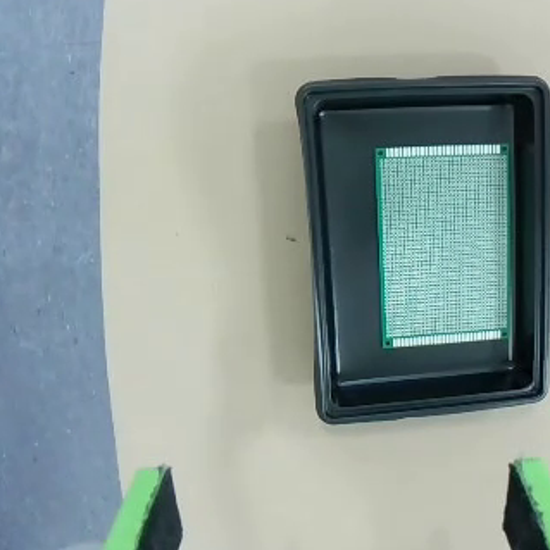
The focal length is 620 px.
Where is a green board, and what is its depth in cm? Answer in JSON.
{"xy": [442, 195], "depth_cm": 35.3}
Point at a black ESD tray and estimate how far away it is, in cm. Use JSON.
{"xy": [366, 381], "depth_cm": 37.6}
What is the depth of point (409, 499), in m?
0.403
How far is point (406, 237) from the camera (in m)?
0.358
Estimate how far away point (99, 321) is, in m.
1.226
